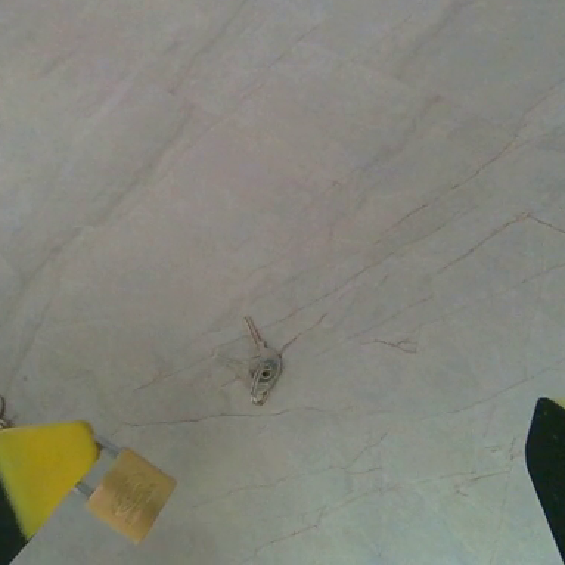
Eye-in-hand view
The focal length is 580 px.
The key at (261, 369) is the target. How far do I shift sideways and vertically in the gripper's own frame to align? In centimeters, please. The sideways and vertical offset from the gripper's axis to the key at (261, 369) is 1.1 cm right and 9.8 cm down.
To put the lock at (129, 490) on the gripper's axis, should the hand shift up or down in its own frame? For pointing at the lock at (129, 490), the required vertical shift in the gripper's own frame is down.
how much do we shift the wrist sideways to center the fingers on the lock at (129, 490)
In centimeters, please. The lateral shift required before the jaws line up with the lock at (129, 490) is 3.9 cm left.
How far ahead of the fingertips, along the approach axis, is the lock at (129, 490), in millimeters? Ignoring sideways offset, the lock at (129, 490) is ahead of the fingertips along the approach axis by 75 mm.
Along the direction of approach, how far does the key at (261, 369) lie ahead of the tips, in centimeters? In the gripper's forward direction, the gap from the tips to the key at (261, 369) measures 12.7 cm.
